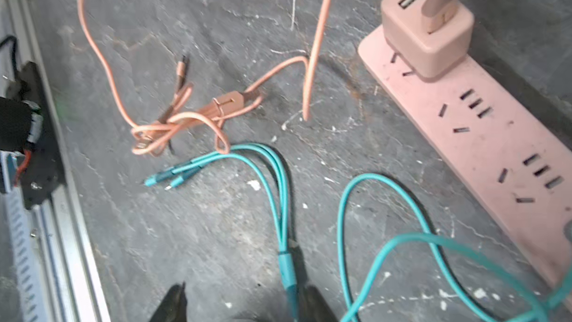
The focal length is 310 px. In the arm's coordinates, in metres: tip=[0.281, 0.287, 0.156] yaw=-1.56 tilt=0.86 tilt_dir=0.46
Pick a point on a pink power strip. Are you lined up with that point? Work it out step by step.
Pink power strip: pixel (532, 184)
Where the gripper would land if it went straight down: (341, 255)
Gap right in the image ≈ 0.103 m
Gap up in the image ≈ 0.039 m
Image right, in the arm's axes = (cos(yaw), sin(yaw)) = (cos(-1.56), sin(-1.56)) = (0.011, -1.000)
Image up, in the arm's axes = (-sin(yaw), cos(yaw)) = (1.000, 0.011)
Move = gap right * image right + gap up * image up = 0.103 * (0.011, -1.000) + 0.039 * (1.000, 0.011) = (0.040, -0.103) m
Goal = tip + move = (0.281, 0.287) + (0.040, -0.103) = (0.321, 0.184) m
Distance to move = sqrt(0.040^2 + (-0.103)^2) = 0.110 m
Lined up (within 0.02 m)? 0.110 >= 0.02, so no
